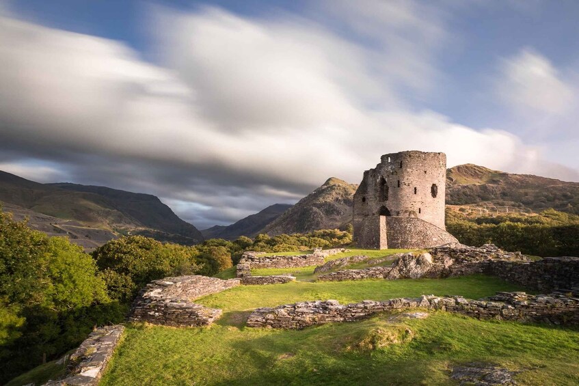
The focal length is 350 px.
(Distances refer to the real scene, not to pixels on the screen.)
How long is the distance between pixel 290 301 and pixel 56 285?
19107 millimetres

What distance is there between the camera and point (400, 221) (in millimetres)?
33406

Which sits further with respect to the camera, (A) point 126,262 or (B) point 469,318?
(A) point 126,262

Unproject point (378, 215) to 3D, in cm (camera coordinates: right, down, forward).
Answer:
(952, 242, 3706)

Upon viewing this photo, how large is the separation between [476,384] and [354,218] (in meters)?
37.3

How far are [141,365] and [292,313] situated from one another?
5460mm

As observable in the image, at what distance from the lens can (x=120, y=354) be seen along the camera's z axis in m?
11.6

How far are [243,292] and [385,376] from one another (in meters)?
13.0

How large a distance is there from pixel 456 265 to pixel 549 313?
30.7ft

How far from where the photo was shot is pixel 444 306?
484 inches

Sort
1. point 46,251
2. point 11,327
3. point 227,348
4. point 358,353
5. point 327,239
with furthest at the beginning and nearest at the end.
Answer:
point 327,239
point 46,251
point 11,327
point 227,348
point 358,353

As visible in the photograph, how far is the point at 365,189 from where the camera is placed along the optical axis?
43.0 meters

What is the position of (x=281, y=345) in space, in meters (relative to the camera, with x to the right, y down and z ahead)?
(-0.27, 4.97, 11.29)

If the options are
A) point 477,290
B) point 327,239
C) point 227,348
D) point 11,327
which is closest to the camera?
point 227,348

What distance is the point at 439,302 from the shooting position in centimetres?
1245

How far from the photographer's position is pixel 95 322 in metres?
27.4

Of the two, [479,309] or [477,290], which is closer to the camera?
[479,309]

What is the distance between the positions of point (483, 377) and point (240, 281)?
58.1ft

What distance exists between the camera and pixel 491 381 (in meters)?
6.79

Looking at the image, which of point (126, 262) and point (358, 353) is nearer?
point (358, 353)

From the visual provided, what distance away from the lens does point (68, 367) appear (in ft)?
36.4

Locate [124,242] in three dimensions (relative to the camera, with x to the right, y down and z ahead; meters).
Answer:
(-19.46, 5.81, 40.88)

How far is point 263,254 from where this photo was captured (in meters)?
33.3
